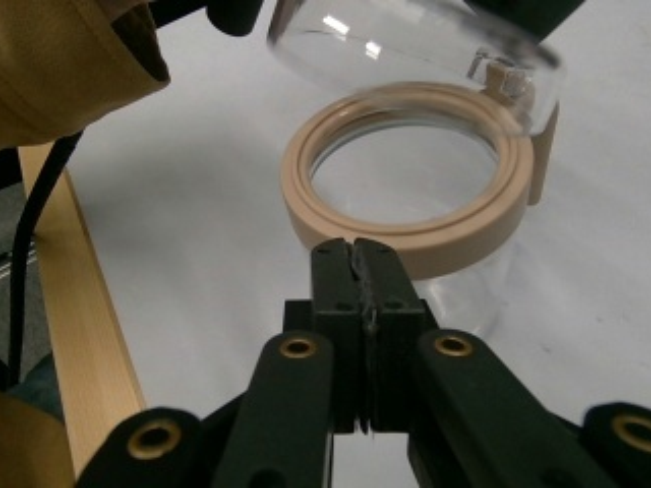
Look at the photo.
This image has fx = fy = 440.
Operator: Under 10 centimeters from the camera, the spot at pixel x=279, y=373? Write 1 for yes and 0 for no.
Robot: 1
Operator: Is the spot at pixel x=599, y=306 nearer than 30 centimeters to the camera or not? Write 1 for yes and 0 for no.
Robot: 1
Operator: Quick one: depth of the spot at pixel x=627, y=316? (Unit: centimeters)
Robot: Maybe 19.0 centimeters.
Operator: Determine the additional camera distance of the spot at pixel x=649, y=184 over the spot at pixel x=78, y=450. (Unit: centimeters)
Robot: Roughly 3.4 centimeters.
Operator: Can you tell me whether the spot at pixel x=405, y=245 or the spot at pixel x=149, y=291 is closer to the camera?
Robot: The spot at pixel x=405, y=245, it seems.
